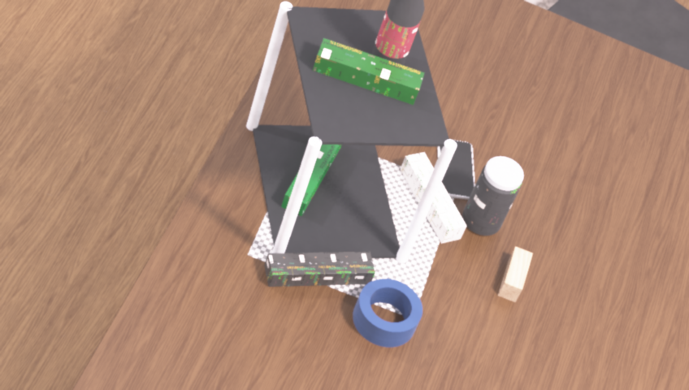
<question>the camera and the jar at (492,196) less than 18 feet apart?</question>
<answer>Yes</answer>
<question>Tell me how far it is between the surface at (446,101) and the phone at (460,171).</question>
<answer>0.6 feet</answer>
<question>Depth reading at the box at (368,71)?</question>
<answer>9.0 feet</answer>
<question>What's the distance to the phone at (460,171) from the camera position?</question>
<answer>10.3 feet</answer>
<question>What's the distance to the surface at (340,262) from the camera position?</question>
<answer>9.5 feet</answer>
